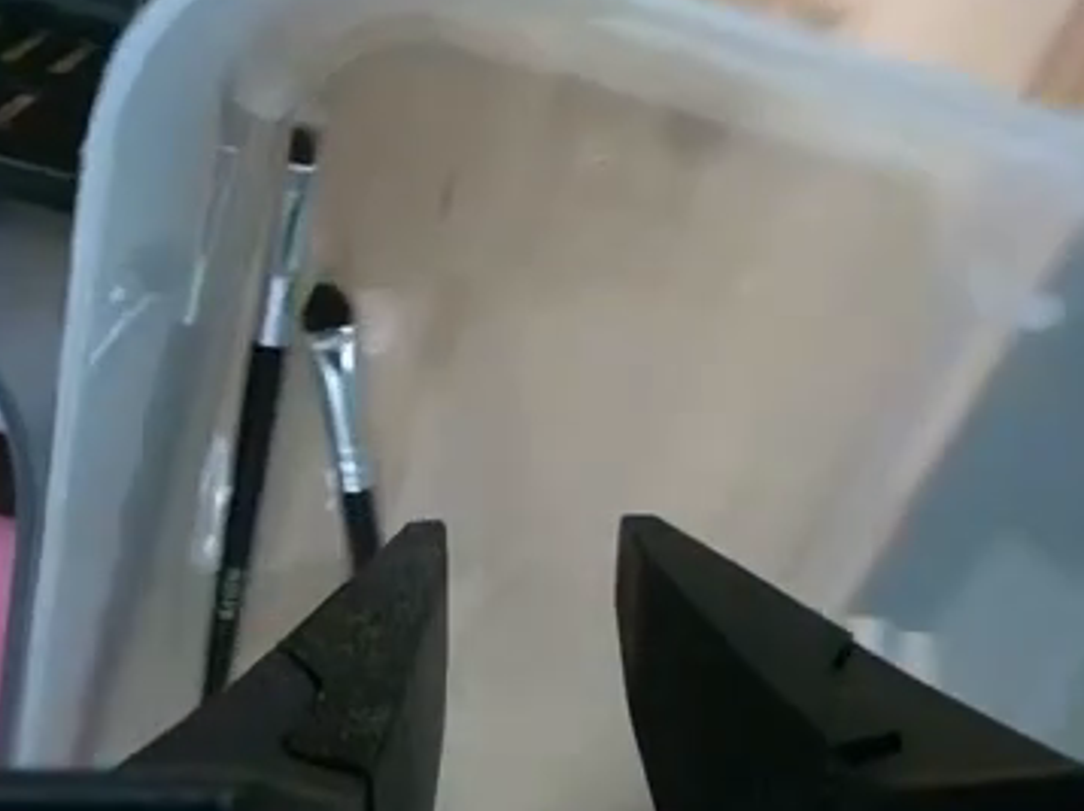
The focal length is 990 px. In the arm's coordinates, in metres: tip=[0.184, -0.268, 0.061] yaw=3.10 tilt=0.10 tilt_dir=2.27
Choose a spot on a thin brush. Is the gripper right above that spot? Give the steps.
Thin brush: pixel (289, 241)
Where the gripper would land: (476, 332)
Error right in the picture ≈ -0.032 m
Error up in the picture ≈ 0.018 m
Picture right, in the arm's axes = (cos(yaw), sin(yaw)) = (cos(3.10), sin(3.10)) = (-0.999, 0.042)
Picture up, in the arm's axes = (-sin(yaw), cos(yaw)) = (-0.042, -0.999)
Move = error right · picture right + error up · picture up = -0.032 · (-0.999, 0.042) + 0.018 · (-0.042, -0.999) = (0.031, -0.019) m
New position = tip + move = (0.184, -0.268) + (0.031, -0.019) = (0.215, -0.287) m
Distance to move = √(0.031² + (-0.019)²) = 0.036 m
Lined up (within 0.02 m)? 0.036 ≥ 0.02, so no
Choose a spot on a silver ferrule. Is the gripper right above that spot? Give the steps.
Silver ferrule: pixel (335, 344)
Where the gripper would land: (476, 332)
Error right in the picture ≈ -0.025 m
Error up in the picture ≈ -0.001 m
Picture right, in the arm's axes = (cos(yaw), sin(yaw)) = (cos(3.10), sin(3.10)) = (-0.999, 0.042)
Picture up, in the arm's axes = (-sin(yaw), cos(yaw)) = (-0.042, -0.999)
Move = error right · picture right + error up · picture up = -0.025 · (-0.999, 0.042) + (-0.001) · (-0.042, -0.999) = (0.025, 0.000) m
New position = tip + move = (0.184, -0.268) + (0.025, 0.000) = (0.209, -0.268) m
Distance to move = √(0.025² + 0.000²) = 0.025 m
Lined up (within 0.02 m)? 0.025 ≥ 0.02, so no
